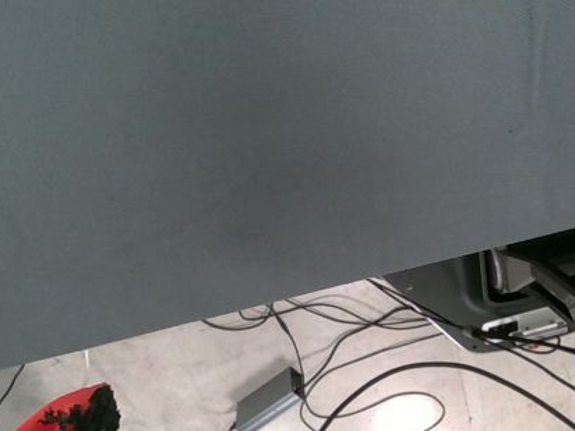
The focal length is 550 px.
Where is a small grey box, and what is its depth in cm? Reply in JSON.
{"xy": [275, 396], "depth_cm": 148.8}
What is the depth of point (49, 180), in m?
0.246
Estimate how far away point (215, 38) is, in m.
0.222
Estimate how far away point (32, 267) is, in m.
0.269
